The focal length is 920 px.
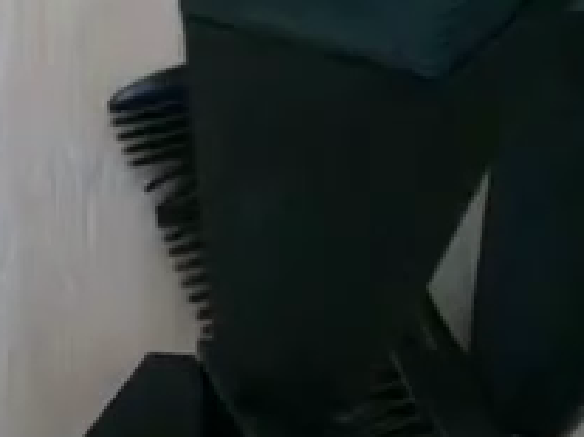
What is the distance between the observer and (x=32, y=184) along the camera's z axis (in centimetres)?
12.8

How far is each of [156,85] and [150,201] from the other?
19 mm

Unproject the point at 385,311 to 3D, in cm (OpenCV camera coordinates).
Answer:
(0.8, 0.8, 8.6)

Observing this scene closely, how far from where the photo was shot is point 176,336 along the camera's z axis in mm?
120

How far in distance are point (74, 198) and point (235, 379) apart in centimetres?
4.7

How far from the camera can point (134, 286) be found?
0.405 feet

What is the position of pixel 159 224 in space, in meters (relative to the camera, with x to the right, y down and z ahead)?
(-0.019, 0.001, 0.128)

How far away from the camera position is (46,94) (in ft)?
0.452

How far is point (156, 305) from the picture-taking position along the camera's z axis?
0.123 meters

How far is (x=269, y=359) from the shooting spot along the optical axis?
8.9 cm

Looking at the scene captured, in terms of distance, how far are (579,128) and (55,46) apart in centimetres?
7.9

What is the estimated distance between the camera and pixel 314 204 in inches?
3.07

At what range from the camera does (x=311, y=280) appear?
0.082 metres

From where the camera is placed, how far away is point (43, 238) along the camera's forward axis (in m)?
0.124

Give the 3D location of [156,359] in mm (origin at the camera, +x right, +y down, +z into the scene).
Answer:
(-15, 15, 100)

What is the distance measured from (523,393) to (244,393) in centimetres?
4.8

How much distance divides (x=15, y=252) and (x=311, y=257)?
0.057 meters
